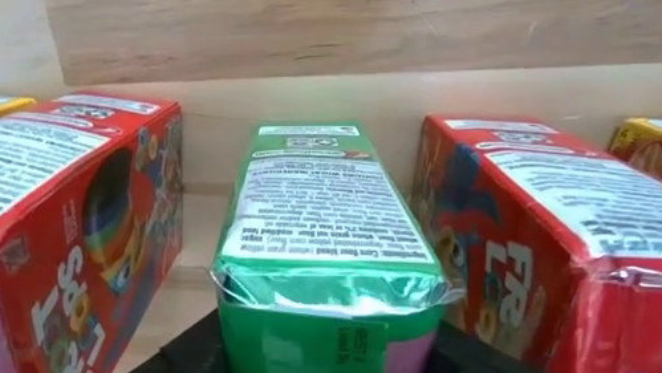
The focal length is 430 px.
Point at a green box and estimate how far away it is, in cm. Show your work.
Position in the image: (325, 266)
Edge pixels: (219, 299), (445, 299)
Size in pixels = 445 - 219 = 226 px
Physical size ≈ 3.7 cm
Depth = focal length * physical size / size in pixels = 430 * 3.7 / 226 = 7.0 cm
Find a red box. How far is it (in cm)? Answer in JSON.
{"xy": [19, 227], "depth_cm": 8.3}
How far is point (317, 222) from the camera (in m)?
0.084
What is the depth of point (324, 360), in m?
0.072
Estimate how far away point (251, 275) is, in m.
0.069
